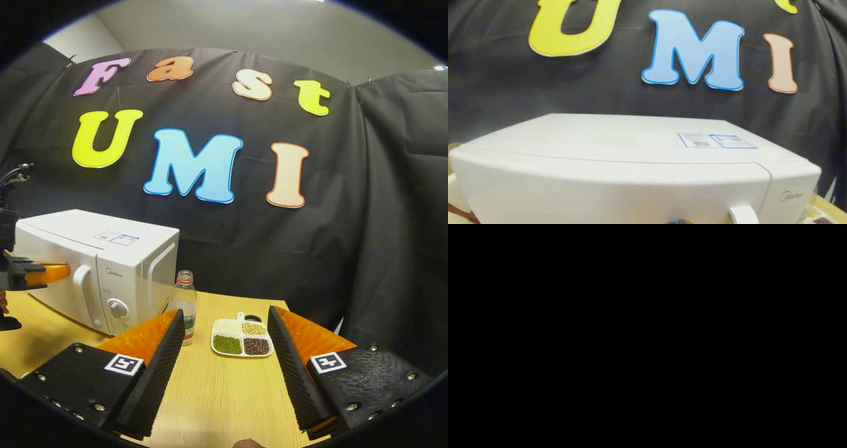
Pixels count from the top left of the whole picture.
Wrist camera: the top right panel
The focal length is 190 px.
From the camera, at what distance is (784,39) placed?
2.093ft

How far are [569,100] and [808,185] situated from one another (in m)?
0.62

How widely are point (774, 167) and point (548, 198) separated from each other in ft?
0.67

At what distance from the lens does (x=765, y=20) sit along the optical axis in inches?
24.74

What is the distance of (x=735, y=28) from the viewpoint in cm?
60.6

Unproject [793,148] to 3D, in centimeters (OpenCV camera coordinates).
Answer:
(61.4, 15.3, 60.1)

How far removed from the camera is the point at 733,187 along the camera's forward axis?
0.12 m

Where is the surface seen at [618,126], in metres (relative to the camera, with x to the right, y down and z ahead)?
(-0.045, 0.025, 0.291)

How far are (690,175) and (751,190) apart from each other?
57 millimetres

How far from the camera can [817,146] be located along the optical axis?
0.60 meters

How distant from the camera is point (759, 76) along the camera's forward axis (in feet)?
2.02

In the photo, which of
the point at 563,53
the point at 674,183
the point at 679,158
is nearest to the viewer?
the point at 674,183

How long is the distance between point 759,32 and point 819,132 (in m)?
0.60

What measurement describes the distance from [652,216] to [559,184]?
78mm

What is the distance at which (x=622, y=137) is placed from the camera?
0.745 ft

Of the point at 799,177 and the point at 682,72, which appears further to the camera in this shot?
the point at 682,72

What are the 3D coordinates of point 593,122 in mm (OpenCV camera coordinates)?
(-96, 19, 318)

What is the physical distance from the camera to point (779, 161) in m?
0.15

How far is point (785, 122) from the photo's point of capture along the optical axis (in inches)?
23.89

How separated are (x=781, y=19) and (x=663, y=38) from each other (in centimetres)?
63.6

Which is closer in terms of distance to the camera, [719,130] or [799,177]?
[799,177]

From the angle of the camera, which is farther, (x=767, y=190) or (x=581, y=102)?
(x=581, y=102)

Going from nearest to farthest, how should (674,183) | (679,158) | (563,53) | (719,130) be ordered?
1. (674,183)
2. (679,158)
3. (719,130)
4. (563,53)
